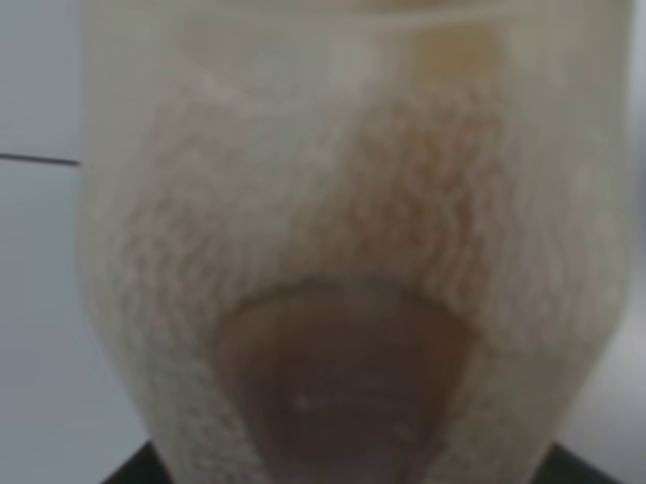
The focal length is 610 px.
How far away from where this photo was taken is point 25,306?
1.153 feet

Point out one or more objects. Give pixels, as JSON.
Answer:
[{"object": "bottle", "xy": [344, 262]}]

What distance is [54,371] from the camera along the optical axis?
371 millimetres
